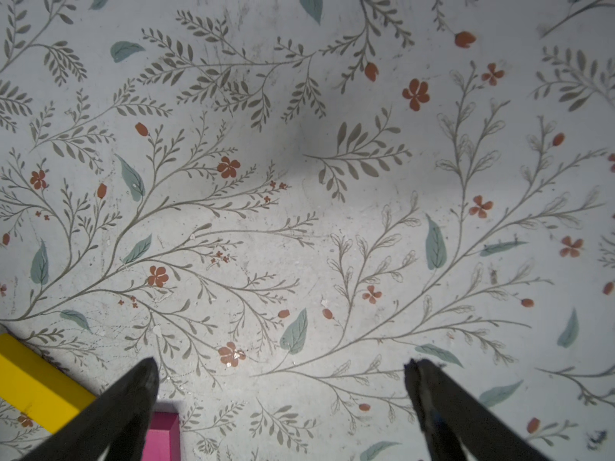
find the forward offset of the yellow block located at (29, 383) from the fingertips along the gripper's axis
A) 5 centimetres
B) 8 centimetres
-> A) 5 centimetres
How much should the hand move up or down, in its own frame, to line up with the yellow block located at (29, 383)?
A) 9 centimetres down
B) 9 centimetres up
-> A) 9 centimetres down
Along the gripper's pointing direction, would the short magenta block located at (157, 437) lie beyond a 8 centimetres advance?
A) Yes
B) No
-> B) No
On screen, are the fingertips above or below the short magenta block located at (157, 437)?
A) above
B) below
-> A) above
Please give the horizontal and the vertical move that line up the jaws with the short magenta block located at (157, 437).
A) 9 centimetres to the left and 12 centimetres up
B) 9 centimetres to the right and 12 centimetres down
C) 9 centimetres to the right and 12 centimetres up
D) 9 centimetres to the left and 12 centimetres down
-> D) 9 centimetres to the left and 12 centimetres down
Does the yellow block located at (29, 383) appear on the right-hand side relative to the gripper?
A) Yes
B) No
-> B) No
